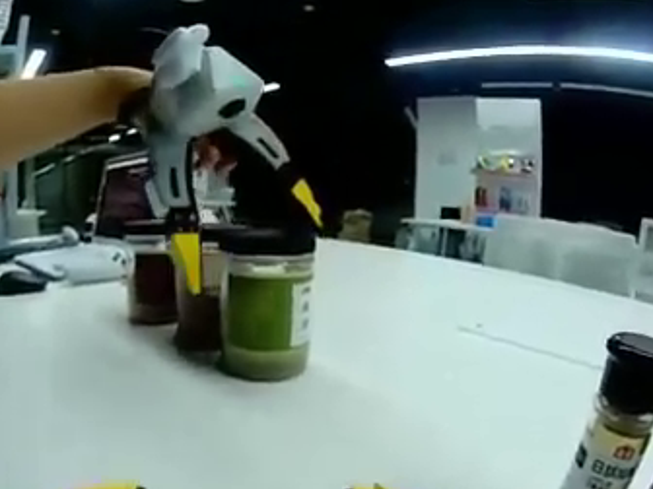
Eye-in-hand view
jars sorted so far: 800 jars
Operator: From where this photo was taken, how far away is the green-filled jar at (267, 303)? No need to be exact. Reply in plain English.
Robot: About 324 millimeters.
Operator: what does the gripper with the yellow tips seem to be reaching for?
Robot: it's reaching down around the jars on the table.
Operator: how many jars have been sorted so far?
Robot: 800 jars have been sorted so far.
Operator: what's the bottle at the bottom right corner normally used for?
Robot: holding and sprinkling seasoning
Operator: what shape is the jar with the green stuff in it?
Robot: it's roughly a cylinder.
